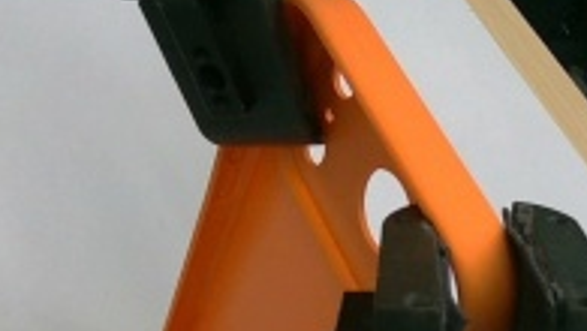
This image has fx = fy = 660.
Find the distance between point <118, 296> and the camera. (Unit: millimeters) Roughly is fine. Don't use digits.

Two hundred sixty-two millimetres

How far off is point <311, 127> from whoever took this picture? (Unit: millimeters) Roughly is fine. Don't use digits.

One hundred eighteen millimetres

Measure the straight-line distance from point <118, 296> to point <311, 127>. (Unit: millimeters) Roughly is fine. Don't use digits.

One hundred sixty-nine millimetres

